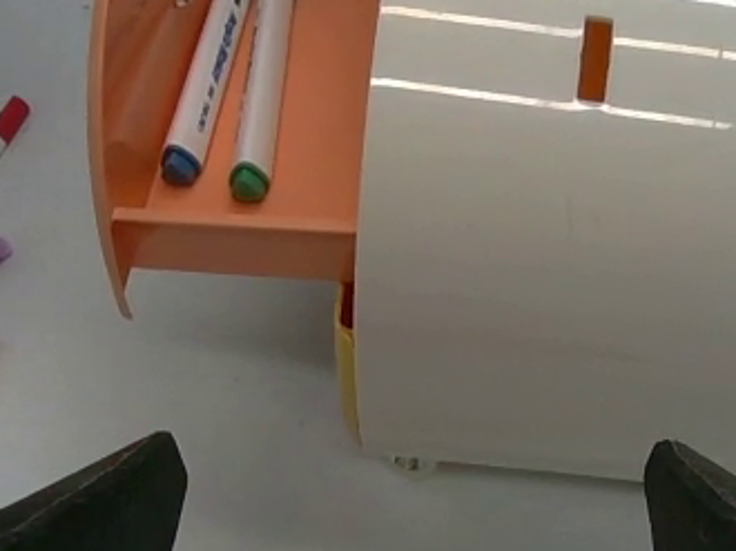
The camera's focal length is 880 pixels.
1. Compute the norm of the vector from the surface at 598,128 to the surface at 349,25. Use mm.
130 mm
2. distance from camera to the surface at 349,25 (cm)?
32.1 cm
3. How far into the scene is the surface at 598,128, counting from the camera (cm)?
22.0 cm
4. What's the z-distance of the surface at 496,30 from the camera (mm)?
225 mm
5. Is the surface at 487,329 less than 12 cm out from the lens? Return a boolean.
false
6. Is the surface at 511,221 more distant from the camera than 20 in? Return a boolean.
false
